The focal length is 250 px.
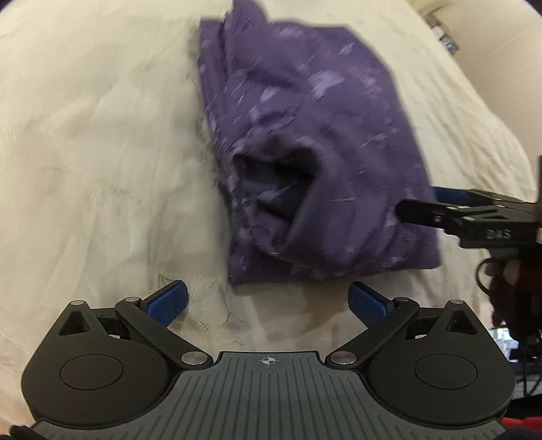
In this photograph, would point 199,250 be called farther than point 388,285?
No

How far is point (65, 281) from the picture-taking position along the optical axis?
0.126 meters

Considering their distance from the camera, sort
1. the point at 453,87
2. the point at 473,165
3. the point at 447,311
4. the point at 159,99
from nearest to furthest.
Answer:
the point at 447,311 < the point at 159,99 < the point at 473,165 < the point at 453,87

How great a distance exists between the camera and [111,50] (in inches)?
6.46

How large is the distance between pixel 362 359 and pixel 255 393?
3.1cm

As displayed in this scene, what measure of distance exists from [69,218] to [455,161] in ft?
1.953

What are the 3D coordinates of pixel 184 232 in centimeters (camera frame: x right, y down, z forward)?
(-5.8, 0.2, 16.7)

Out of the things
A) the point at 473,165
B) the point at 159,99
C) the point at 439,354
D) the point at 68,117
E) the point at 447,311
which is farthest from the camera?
the point at 473,165

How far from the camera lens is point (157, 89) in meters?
0.183

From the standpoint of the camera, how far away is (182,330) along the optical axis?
15.2 cm

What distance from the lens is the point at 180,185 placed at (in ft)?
0.566

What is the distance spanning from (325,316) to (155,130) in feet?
0.664

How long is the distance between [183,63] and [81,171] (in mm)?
145

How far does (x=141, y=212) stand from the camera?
0.157 m

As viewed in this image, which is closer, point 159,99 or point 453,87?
point 159,99

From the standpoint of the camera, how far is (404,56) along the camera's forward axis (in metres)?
0.465

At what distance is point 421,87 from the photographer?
43.3 cm

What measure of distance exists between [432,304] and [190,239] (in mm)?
271

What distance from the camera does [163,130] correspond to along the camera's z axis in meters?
0.180

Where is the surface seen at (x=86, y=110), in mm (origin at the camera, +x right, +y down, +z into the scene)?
(-148, -98, 149)

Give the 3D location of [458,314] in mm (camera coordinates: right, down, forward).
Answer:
(74, 33, 75)

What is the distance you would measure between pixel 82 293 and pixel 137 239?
0.183ft

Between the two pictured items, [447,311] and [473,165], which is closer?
[447,311]
